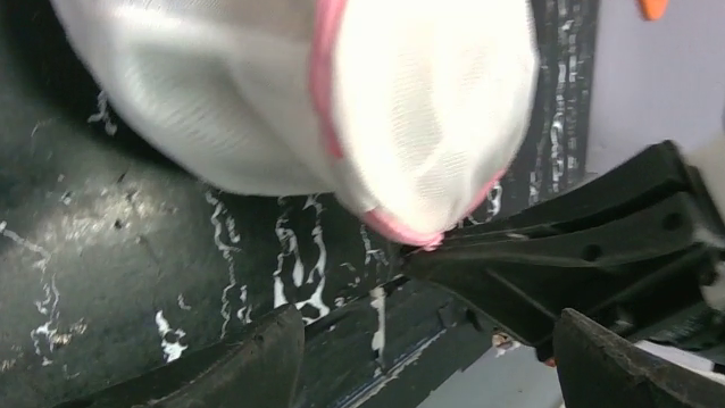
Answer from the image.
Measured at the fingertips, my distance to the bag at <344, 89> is 7.0 cm.
